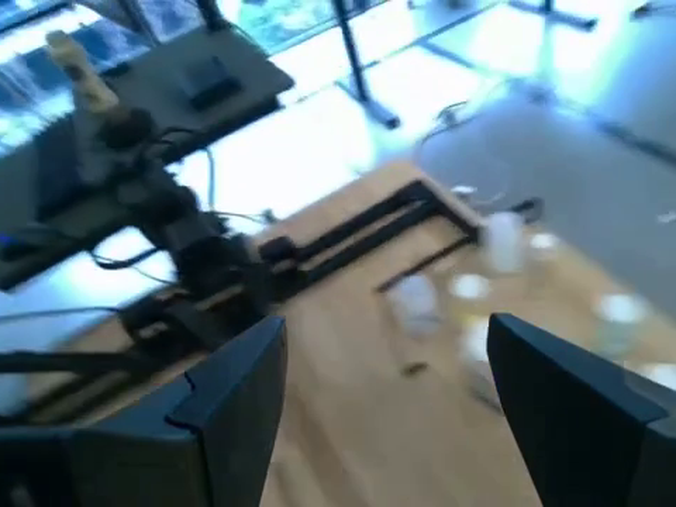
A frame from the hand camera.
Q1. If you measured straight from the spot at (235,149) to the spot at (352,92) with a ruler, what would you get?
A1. 0.83 m

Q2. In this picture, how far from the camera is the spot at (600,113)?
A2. 2.16 m

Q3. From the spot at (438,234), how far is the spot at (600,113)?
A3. 1.92 m

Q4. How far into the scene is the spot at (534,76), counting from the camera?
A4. 2.52 m

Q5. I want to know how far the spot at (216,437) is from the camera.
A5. 0.06 m

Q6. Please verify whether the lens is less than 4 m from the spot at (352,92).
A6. Yes

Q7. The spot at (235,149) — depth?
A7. 2.87 m

